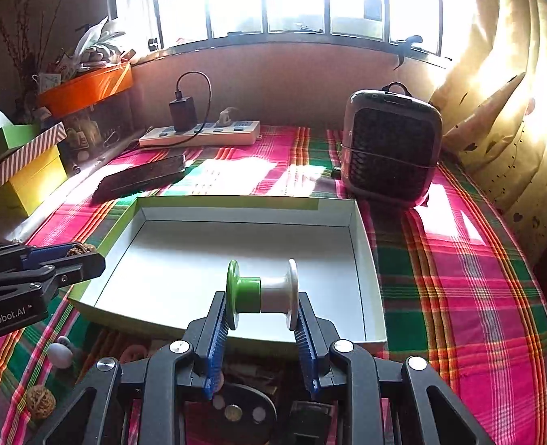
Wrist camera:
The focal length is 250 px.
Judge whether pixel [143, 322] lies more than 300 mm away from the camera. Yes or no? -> No
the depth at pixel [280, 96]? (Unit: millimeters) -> 522 mm
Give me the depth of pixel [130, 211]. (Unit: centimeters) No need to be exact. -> 24 cm
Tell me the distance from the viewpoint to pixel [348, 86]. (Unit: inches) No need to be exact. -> 19 in
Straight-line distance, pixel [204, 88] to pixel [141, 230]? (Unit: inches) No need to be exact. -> 17 in
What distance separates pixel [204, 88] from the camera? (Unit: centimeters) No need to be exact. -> 53 cm
